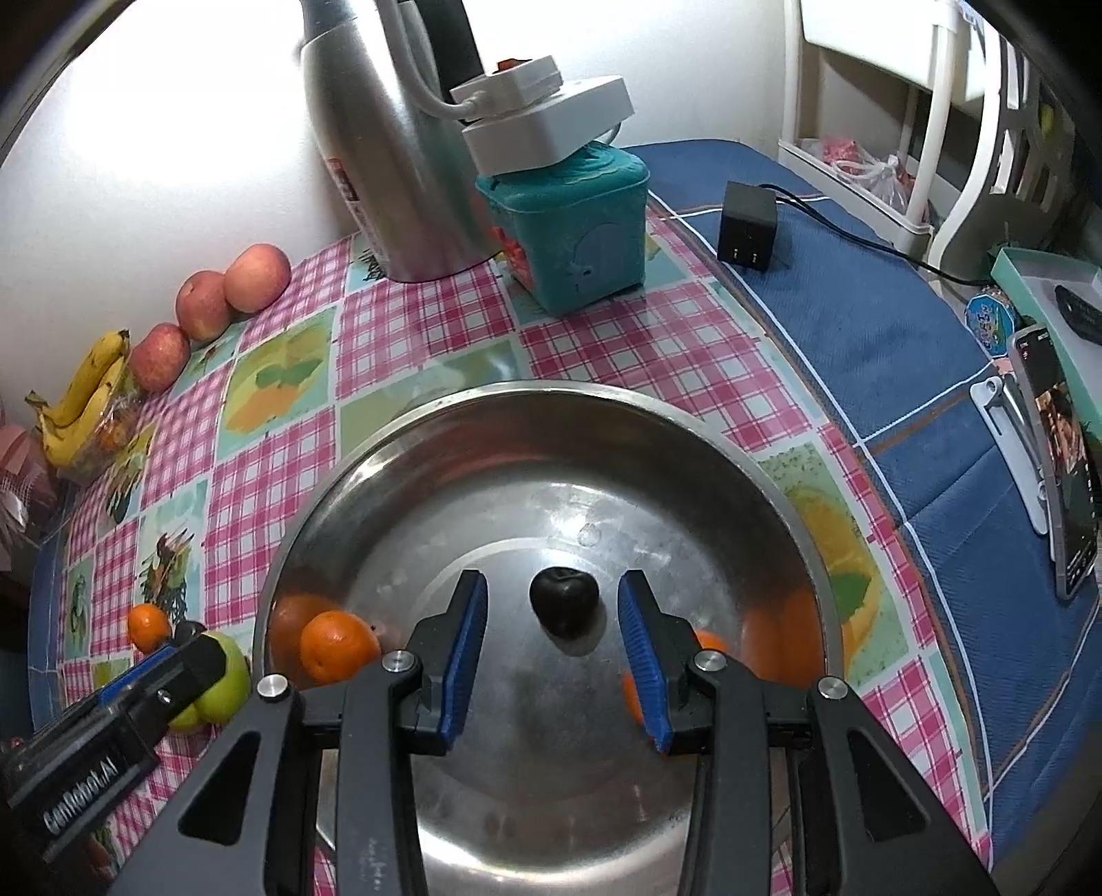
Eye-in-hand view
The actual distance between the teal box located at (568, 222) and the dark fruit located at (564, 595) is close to 0.17 m.
